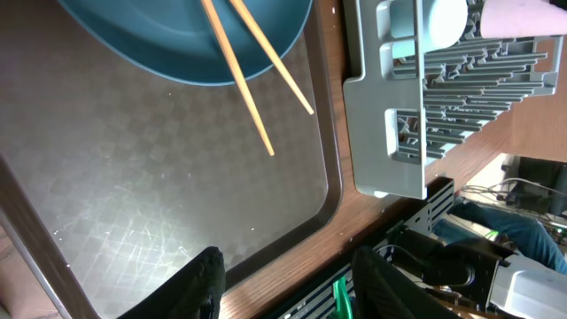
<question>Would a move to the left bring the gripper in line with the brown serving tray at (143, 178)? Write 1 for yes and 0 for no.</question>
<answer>1</answer>
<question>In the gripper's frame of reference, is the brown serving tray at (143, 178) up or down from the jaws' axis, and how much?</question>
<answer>The TCP, moving up or down in the tool frame to center on the brown serving tray at (143, 178), needs to go 4.8 centimeters down.</answer>
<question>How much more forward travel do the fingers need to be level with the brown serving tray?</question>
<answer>Moving straight along its axis, the tool tip reaches the level of the brown serving tray after 13.8 centimeters.</answer>
